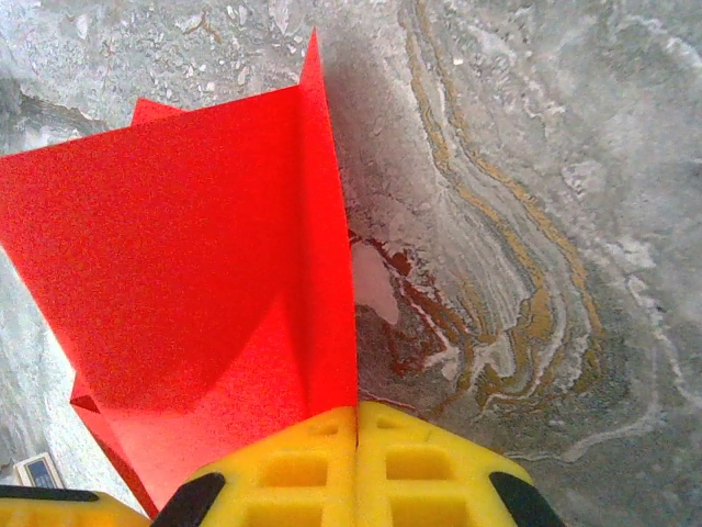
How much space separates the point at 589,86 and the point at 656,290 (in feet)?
0.12

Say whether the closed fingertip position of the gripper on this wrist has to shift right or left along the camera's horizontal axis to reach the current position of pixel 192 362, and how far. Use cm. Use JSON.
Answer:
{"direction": "left", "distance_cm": 4.1}

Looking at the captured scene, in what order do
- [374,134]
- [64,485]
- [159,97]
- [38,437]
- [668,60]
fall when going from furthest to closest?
[38,437] > [64,485] > [159,97] > [374,134] > [668,60]

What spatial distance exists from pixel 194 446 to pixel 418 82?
10.7 cm

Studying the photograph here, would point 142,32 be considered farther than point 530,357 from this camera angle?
Yes

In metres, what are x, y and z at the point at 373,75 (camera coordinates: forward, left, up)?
(0.099, -0.005, 0.044)

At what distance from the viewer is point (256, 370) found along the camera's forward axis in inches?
4.22

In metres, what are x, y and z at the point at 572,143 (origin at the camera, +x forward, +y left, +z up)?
(0.075, -0.039, 0.021)

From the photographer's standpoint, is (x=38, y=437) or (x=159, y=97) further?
(x=38, y=437)

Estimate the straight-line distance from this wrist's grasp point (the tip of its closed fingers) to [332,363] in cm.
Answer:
1.5

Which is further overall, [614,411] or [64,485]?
[64,485]

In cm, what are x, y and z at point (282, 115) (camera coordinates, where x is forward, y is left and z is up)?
(9.5, 1.6, 3.3)

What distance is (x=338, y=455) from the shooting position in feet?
0.23

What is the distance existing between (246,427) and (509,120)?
96mm

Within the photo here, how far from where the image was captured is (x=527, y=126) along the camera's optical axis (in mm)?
80

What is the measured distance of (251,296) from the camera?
10.3cm

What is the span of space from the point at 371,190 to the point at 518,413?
0.06 meters

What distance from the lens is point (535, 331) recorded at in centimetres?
8.3

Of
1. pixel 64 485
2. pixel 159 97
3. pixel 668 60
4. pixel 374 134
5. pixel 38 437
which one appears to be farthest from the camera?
pixel 38 437

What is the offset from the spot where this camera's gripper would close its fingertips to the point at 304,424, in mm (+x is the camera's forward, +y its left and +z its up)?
(-13, 10, 5)

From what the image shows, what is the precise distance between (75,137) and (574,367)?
0.23 m

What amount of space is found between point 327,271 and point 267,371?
0.03 metres

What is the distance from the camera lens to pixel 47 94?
216 mm

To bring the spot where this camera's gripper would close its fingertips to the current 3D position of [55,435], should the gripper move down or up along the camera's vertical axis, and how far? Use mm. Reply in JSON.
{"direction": "down", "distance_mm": 71}

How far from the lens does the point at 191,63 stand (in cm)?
14.0

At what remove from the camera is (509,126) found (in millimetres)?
82

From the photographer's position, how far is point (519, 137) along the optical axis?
0.08 meters
